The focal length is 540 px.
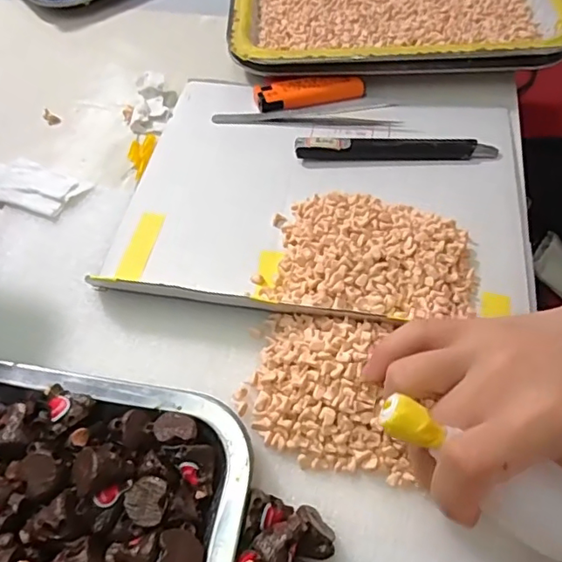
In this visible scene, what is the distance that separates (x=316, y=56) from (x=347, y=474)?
287mm

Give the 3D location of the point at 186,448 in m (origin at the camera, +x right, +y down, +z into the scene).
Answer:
(-0.042, 0.074, 0.237)

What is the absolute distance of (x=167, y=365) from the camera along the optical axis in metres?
0.287

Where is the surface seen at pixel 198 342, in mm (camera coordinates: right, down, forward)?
(-45, 33, 293)

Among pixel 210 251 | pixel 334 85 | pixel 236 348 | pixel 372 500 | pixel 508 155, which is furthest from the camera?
pixel 334 85

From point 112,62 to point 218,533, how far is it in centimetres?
38.8

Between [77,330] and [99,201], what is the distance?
0.096 meters

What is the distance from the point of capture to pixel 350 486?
24.9 cm

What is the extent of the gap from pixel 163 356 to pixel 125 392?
1.39 inches

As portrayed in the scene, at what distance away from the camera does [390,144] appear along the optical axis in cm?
36.4

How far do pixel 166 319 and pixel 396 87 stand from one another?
0.253 m

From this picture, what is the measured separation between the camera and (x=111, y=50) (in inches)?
18.11

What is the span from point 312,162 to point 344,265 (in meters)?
0.100

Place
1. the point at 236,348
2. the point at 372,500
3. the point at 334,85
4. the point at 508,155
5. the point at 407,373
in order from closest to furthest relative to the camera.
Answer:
the point at 407,373, the point at 372,500, the point at 236,348, the point at 508,155, the point at 334,85

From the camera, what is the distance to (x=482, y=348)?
0.730ft

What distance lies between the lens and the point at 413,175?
0.363m

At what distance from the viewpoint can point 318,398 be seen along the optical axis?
0.256 m

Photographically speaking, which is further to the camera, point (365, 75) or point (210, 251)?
point (365, 75)

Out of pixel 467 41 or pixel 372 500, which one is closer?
pixel 372 500

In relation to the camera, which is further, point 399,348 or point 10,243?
point 10,243

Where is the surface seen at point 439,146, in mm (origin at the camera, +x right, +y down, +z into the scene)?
(107, -91, 364)

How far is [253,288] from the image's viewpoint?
1.008 feet

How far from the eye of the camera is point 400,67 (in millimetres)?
395
